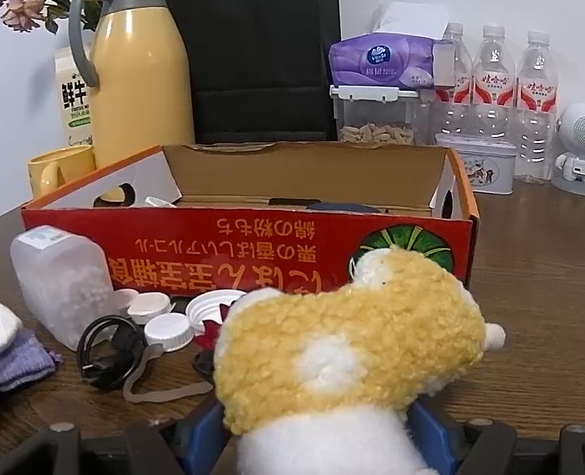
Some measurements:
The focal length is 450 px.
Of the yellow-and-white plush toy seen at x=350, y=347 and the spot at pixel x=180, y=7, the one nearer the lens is the yellow-and-white plush toy seen at x=350, y=347.
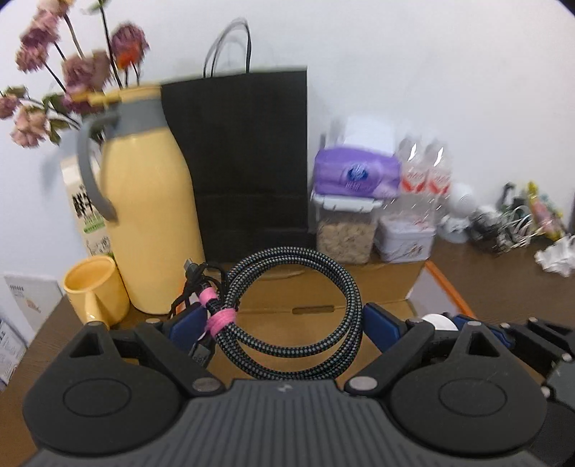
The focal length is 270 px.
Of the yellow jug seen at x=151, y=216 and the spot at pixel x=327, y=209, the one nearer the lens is the yellow jug seen at x=151, y=216.
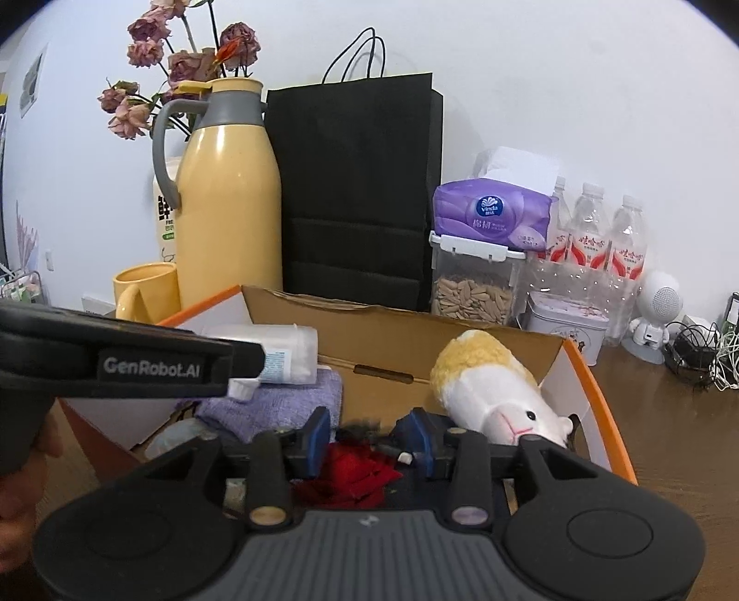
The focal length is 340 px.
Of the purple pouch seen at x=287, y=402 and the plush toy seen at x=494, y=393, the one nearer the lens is the plush toy.
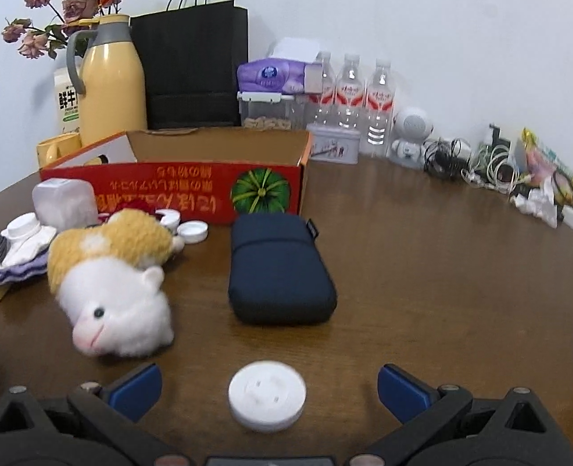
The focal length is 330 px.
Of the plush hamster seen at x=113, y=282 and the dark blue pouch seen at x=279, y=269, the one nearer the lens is the plush hamster.
